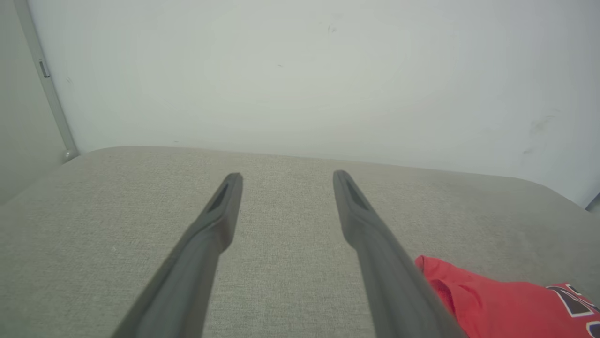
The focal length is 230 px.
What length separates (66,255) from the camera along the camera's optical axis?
228 millimetres

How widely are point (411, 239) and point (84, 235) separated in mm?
401

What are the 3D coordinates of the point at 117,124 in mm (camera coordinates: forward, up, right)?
(614, 97, -493)

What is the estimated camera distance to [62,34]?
19.73 inches

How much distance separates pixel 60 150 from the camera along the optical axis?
0.594 m

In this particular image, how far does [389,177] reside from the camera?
463 mm

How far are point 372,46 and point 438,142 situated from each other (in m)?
0.355

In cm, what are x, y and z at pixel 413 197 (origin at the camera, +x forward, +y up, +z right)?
(40.2, -6.5, 20.0)

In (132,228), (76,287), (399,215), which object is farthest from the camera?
(399,215)

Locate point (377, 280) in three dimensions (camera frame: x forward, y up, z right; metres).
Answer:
(0.061, -0.032, 0.021)

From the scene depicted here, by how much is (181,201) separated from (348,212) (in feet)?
0.991

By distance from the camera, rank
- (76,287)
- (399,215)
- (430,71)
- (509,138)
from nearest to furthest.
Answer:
(76,287) → (399,215) → (430,71) → (509,138)

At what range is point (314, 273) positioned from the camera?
0.815ft

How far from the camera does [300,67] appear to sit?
573 mm

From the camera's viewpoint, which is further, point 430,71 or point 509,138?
point 509,138

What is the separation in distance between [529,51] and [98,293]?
0.980 meters

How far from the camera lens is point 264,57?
1.826ft

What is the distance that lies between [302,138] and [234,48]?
286 millimetres

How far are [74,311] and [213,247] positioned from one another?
8.93 inches

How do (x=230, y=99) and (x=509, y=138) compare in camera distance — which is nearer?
(x=230, y=99)

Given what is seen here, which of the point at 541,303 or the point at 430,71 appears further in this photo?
the point at 430,71

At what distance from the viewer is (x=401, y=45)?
0.563 m

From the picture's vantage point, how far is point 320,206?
349mm
